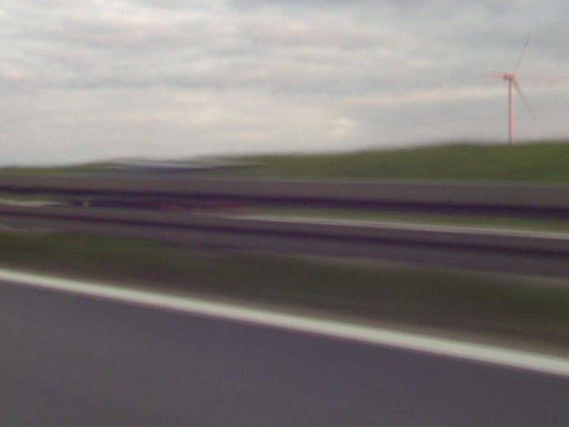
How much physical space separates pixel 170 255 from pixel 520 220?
15.7ft

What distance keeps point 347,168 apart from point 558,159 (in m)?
7.33

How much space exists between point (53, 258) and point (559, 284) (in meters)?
7.25

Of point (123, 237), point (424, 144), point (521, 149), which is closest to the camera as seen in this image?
point (123, 237)

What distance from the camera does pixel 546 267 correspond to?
6.65 m

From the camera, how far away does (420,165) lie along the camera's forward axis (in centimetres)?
2860

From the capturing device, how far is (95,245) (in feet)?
39.3

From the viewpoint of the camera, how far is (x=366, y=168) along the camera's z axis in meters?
29.6

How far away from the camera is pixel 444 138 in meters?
31.1

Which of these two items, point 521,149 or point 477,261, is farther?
point 521,149

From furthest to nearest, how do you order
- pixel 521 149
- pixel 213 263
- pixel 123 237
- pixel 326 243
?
pixel 521 149 > pixel 213 263 > pixel 123 237 > pixel 326 243

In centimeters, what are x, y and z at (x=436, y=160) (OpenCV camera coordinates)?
(517, -176, 2851)

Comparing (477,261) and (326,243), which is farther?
(326,243)

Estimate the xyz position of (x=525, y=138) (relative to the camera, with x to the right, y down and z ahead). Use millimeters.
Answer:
(8822, -2691, 30701)

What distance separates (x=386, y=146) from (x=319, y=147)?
5.24 metres

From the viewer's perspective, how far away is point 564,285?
797 cm

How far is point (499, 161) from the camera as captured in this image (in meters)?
27.6

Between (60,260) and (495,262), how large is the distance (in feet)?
20.0

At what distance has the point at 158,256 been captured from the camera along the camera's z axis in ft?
35.2

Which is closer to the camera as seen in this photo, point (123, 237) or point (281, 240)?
point (281, 240)

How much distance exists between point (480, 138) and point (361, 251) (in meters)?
23.8

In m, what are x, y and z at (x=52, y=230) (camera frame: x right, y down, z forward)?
(-2.99, 0.20, 10.69)

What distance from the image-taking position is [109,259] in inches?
441
